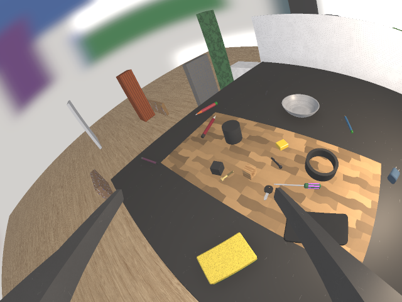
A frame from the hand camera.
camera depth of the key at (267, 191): 0.379 m
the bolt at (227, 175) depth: 0.449 m
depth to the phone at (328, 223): 0.265 m
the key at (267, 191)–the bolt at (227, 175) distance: 0.119 m
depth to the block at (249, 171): 0.411 m
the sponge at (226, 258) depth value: 0.276 m
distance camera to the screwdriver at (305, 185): 0.342 m
